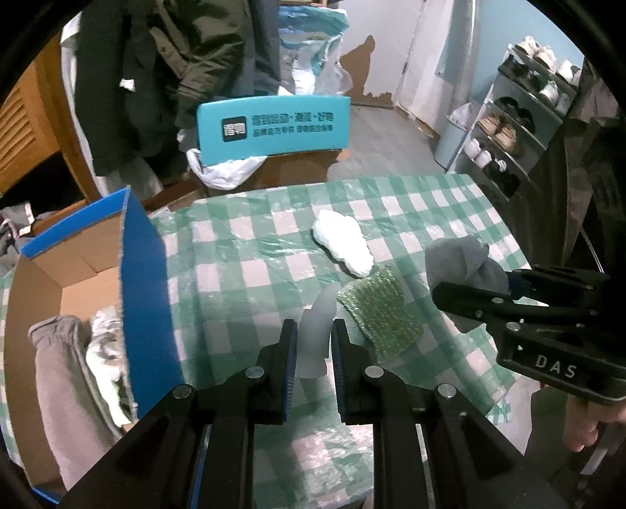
Input: The blue-sided cardboard box at pixel column 242, row 128, the cloth at pixel column 375, row 299: which is bigger in real life? Answer in JSON.
Output: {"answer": "blue-sided cardboard box"}
Input: If the green-and-white checked cover at pixel column 246, row 266 stays put, which way does the cloth at pixel column 375, row 299 go to reach it, right or left? Answer in JSON.
Output: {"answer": "left"}
Input: Should the blue-sided cardboard box at pixel column 242, row 128 go down or up in the frame in order to reach the green-and-white checked cover at pixel column 246, row 266? Answer in JSON.
Output: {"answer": "down"}
Input: in the frame, does the cloth at pixel column 375, row 299 sit left or right of the blue-sided cardboard box at pixel column 242, row 128? Answer in JSON.
Output: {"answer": "right"}
Input: To place the small white scrap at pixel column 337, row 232 at the blue-sided cardboard box at pixel column 242, row 128, which direction across the image would it travel, left or right? Answer in JSON.
Output: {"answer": "left"}
Input: With respect to the image's vertical axis, is the small white scrap displaced down or up from the blue-sided cardboard box at pixel column 242, row 128? Answer in JSON.
Output: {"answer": "down"}
Input: quick depth q: does the green-and-white checked cover at pixel column 246, row 266 need to go farther from the cam or closer to the cam to get to the blue-sided cardboard box at pixel column 242, row 128? Answer in JSON.
Output: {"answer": "farther"}
